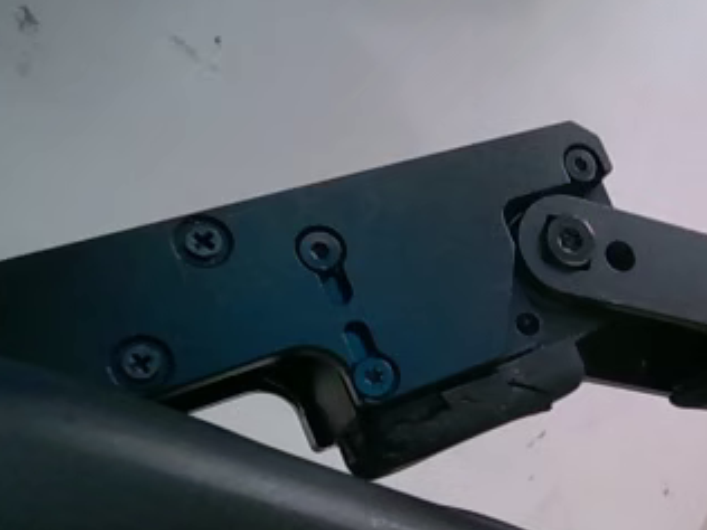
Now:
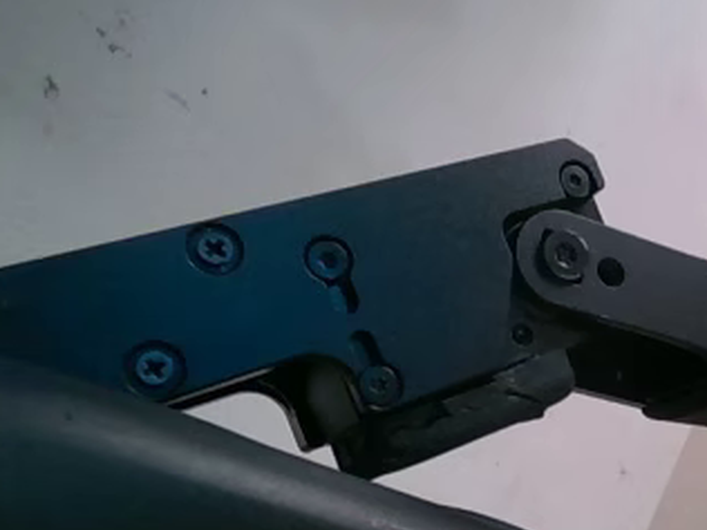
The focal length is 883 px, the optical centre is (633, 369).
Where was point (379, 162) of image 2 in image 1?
[405, 123]
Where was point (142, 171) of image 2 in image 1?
[136, 119]
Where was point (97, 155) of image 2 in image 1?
[84, 98]
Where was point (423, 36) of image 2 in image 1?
out of view
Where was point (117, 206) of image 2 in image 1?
[106, 158]
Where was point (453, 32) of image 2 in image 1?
out of view
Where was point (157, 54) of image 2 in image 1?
out of view
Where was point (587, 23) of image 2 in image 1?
out of view
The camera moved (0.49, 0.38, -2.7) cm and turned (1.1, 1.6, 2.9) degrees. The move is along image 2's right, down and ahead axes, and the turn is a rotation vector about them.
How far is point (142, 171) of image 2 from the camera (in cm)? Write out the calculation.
In image 1: (136, 119)
Lens distortion: too large to triangulate
Depth ≈ 21.7 cm
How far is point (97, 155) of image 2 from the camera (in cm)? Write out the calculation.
In image 1: (84, 98)
Lens distortion: too large to triangulate
Depth ≈ 20.8 cm
